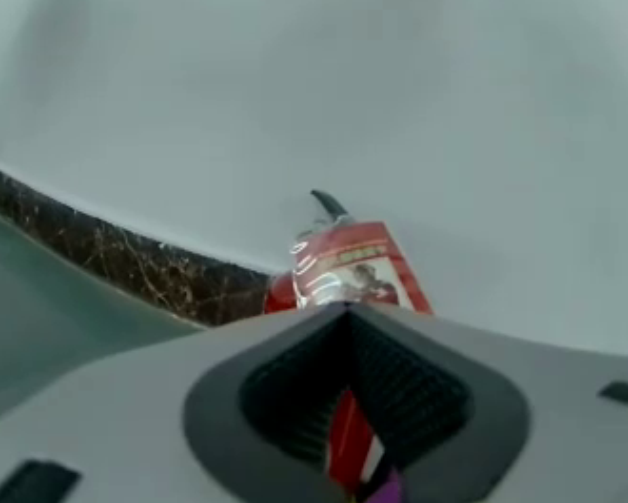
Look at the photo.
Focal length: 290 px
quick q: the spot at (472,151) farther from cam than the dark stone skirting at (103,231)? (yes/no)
No.
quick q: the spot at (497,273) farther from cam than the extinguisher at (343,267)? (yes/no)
Yes.
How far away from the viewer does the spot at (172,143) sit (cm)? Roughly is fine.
39 centimetres, roughly.
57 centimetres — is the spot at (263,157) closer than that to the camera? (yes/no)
Yes.
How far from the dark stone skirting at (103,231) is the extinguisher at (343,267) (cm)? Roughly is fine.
41 centimetres or so.
